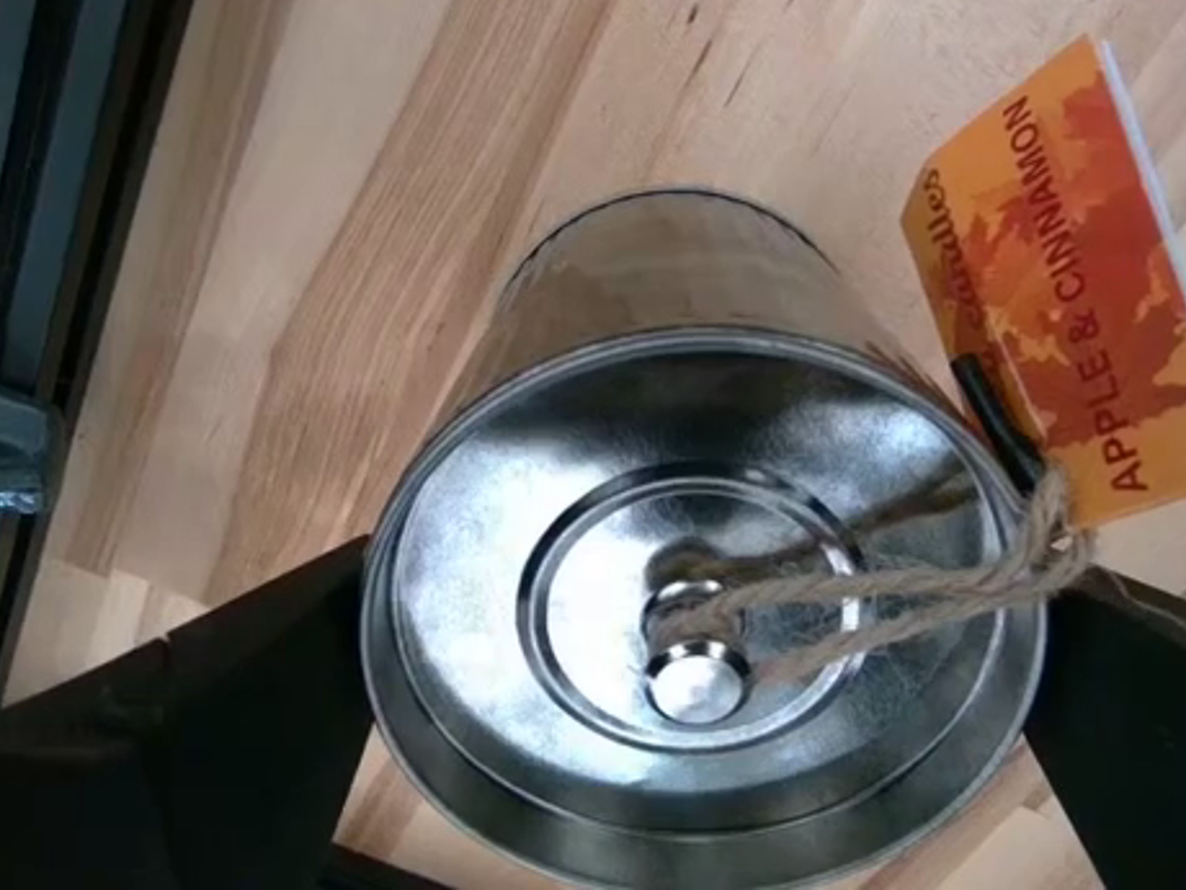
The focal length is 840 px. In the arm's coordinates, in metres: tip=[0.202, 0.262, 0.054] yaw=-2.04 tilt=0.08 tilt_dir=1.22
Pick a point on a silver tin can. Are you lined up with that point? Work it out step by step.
Silver tin can: at (699, 421)
Spot straight below the gripper: (695, 579)
Offset right in the image ~ -0.001 m
Offset up in the image ~ 0.028 m
Image right, in the arm's axes = (cos(yaw), sin(yaw)) = (cos(-2.04), sin(-2.04)) = (-0.452, -0.892)
Image up, in the arm's axes = (-sin(yaw), cos(yaw)) = (0.892, -0.452)
Move = offset right * image right + offset up * image up = -0.001 * (-0.452, -0.892) + 0.028 * (0.892, -0.452) = (0.025, -0.012) m
Goal = tip + move = (0.202, 0.262) + (0.025, -0.012) = (0.227, 0.250) m
Distance to move = sqrt(0.025**2 + (-0.012)**2) = 0.028 m
Lined up (within 0.02 m)? 0.028 >= 0.02, so no
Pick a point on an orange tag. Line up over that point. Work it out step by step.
Orange tag: at (1037, 228)
Spot straight below the gripper: (695, 579)
Offset right in the image ~ 0.035 m
Offset up in the image ~ 0.046 m
Image right, in the arm's axes = (cos(yaw), sin(yaw)) = (cos(-2.04), sin(-2.04)) = (-0.452, -0.892)
Image up, in the arm's axes = (-sin(yaw), cos(yaw)) = (0.892, -0.452)
Move = offset right * image right + offset up * image up = 0.035 * (-0.452, -0.892) + 0.046 * (0.892, -0.452) = (0.025, -0.052) m
Goal = tip + move = (0.202, 0.262) + (0.025, -0.052) = (0.227, 0.210) m
Distance to move = sqrt(0.025**2 + (-0.052)**2) = 0.058 m
Lined up to begin with (within 0.02 m)? 0.058 >= 0.02, so no
